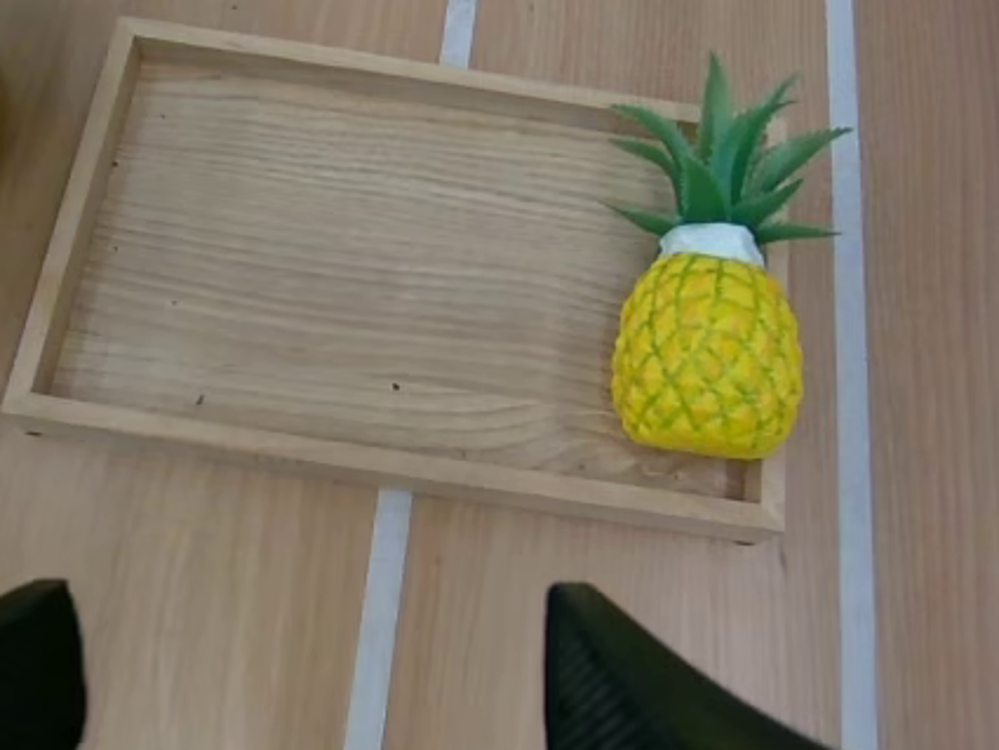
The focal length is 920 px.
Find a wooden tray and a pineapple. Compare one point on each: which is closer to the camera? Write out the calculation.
Wooden tray: at (353, 266), depth: about 33.9 cm
Pineapple: at (708, 344), depth: about 27.6 cm
Comparison: 27.6 < 33.9
Closer: pineapple
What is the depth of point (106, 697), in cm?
29.7
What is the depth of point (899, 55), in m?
0.39
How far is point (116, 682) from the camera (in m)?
0.30
